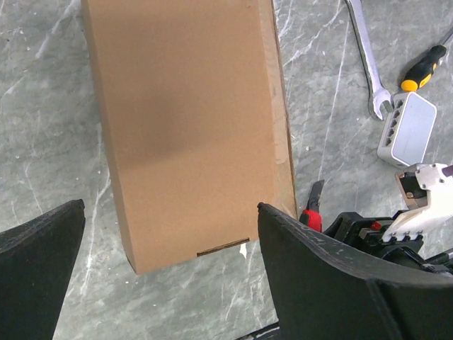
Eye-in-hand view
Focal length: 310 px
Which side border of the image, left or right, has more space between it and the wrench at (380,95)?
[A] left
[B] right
[A]
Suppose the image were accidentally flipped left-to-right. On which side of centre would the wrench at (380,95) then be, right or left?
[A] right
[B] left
[B]
